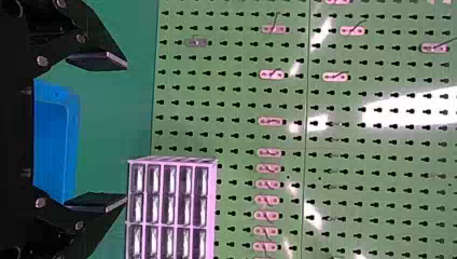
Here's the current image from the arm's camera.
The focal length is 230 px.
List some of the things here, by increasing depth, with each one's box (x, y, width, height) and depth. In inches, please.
1. blue plastic bin: [33, 80, 47, 123], 9.9 in
2. pink storage organizer: [125, 156, 93, 103], 23.4 in
3. pink pegboard hook: [420, 43, 29, 11], 28.2 in
4. green pegboard: [152, 0, 305, 259], 28.7 in
5. pink pegboard hook: [322, 72, 27, 10], 28.8 in
6. pink pegboard hook: [253, 226, 26, 11], 28.9 in
7. pink pegboard hook: [340, 26, 26, 10], 29.0 in
8. pink pegboard hook: [254, 195, 26, 11], 29.0 in
9. pink pegboard hook: [255, 179, 26, 11], 29.0 in
10. pink pegboard hook: [257, 164, 24, 10], 29.0 in
11. pink pegboard hook: [253, 242, 25, 11], 29.1 in
12. pink pegboard hook: [259, 69, 27, 11], 29.1 in
13. pink pegboard hook: [257, 148, 25, 10], 29.1 in
14. pink pegboard hook: [254, 210, 25, 12], 29.1 in
15. pink pegboard hook: [258, 117, 27, 9], 29.2 in
16. pink pegboard hook: [261, 25, 27, 10], 29.3 in

